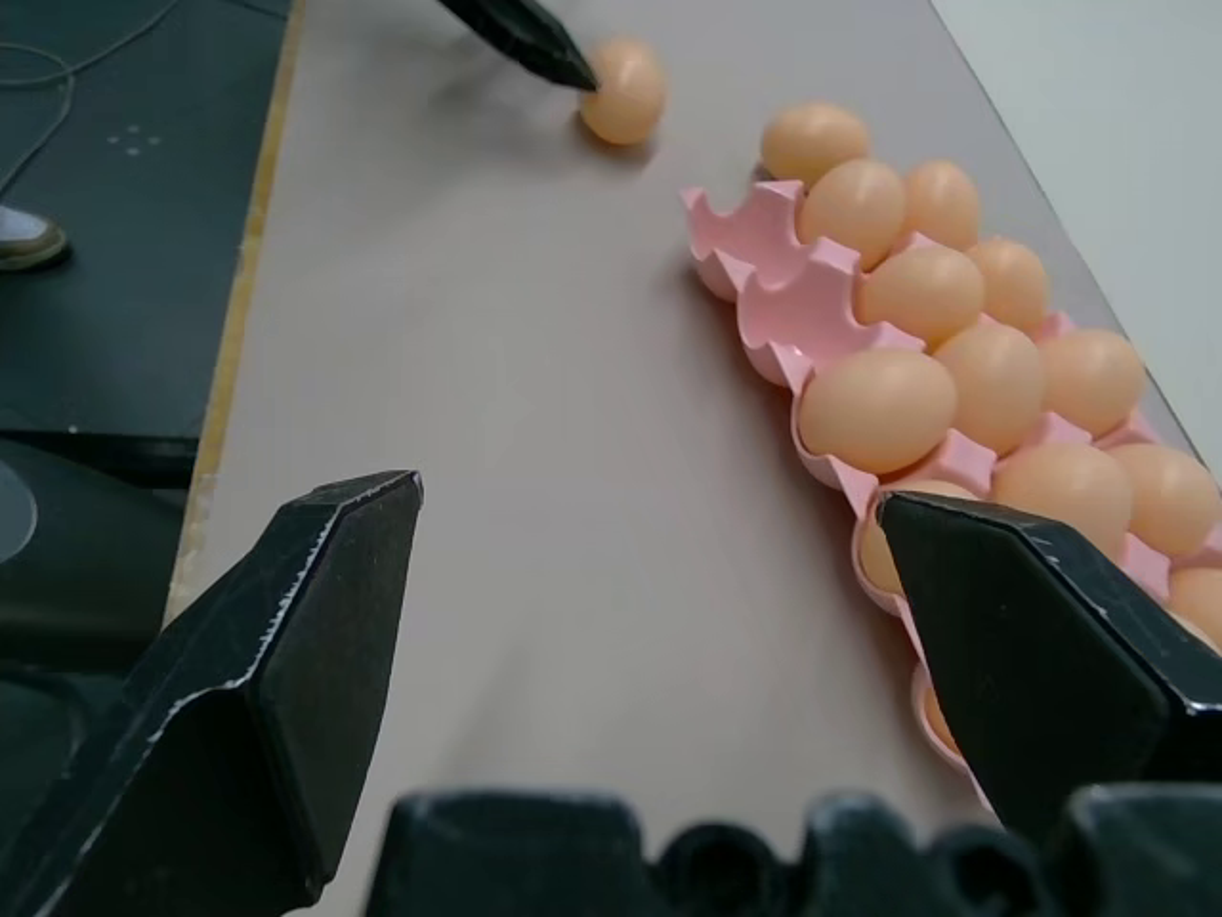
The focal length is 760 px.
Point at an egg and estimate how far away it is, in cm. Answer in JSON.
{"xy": [875, 411], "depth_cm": 22.5}
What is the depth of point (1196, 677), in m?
0.059
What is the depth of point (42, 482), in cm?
34.8
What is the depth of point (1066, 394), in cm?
26.0
